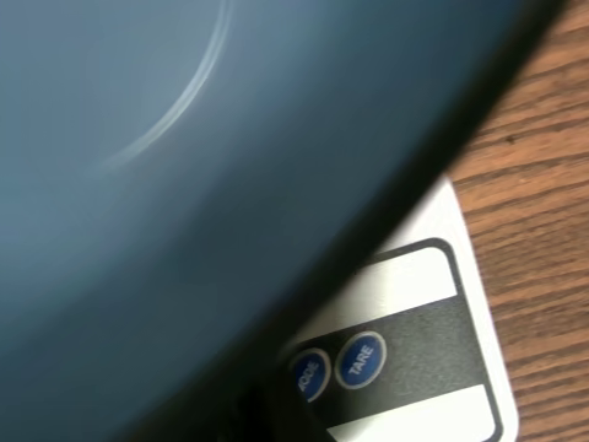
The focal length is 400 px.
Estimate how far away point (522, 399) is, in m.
0.114
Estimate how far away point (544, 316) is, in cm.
11.5
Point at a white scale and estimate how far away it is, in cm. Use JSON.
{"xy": [399, 364], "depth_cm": 10.0}
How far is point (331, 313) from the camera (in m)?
0.100
